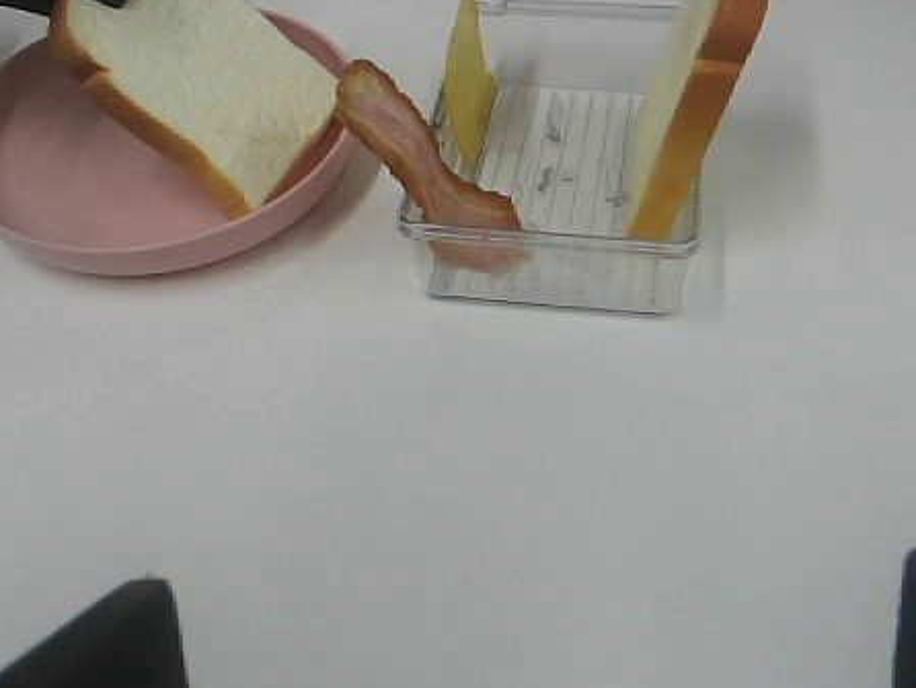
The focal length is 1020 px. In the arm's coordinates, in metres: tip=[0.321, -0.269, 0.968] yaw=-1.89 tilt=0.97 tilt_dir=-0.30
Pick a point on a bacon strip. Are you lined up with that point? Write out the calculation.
Bacon strip: pixel (374, 107)
Going straight down, the gripper lands: below the picture
Error right in the picture ≈ -0.062 m
Error up in the picture ≈ 0.299 m
Picture right, in the arm's axes = (cos(yaw), sin(yaw)) = (cos(-1.89), sin(-1.89)) = (-0.314, -0.949)
Picture up, in the arm's axes = (-sin(yaw), cos(yaw)) = (0.949, -0.314)
Move = error right × picture right + error up × picture up = -0.062 × (-0.314, -0.949) + 0.299 × (0.949, -0.314) = (0.303, -0.035) m
Goal = tip + move = (0.321, -0.269) + (0.303, -0.035) = (0.624, -0.304) m
Distance to move = √(0.303² + (-0.035)²) = 0.305 m
Lined up (within 0.02 m)? 0.305 ≥ 0.02, so no
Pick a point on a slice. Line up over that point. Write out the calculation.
Slice: pixel (183, 64)
Going straight down, the gripper lands: below the picture
Error right in the picture ≈ -0.162 m
Error up in the picture ≈ 0.362 m
Picture right, in the arm's axes = (cos(yaw), sin(yaw)) = (cos(-1.89), sin(-1.89)) = (-0.314, -0.949)
Picture up, in the arm's axes = (-sin(yaw), cos(yaw)) = (0.949, -0.314)
Move = error right × picture right + error up × picture up = -0.162 × (-0.314, -0.949) + 0.362 × (0.949, -0.314) = (0.394, 0.040) m
Goal = tip + move = (0.321, -0.269) + (0.394, 0.040) = (0.715, -0.229) m
Distance to move = √(0.394² + 0.040²) = 0.396 m
Lined up before the move (within 0.02 m)? 0.396 ≥ 0.02, so no
